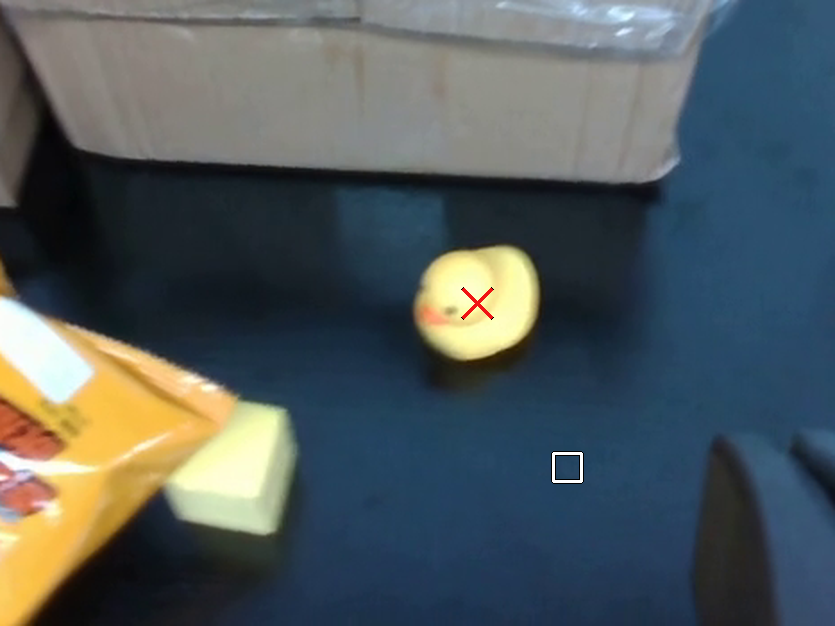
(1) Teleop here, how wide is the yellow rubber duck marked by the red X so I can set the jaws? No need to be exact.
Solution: 2 inches
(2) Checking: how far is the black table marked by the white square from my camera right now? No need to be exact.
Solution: 16 inches
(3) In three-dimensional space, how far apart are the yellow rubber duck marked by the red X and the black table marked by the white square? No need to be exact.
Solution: 3 inches
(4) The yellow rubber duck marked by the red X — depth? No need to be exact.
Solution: 17 inches
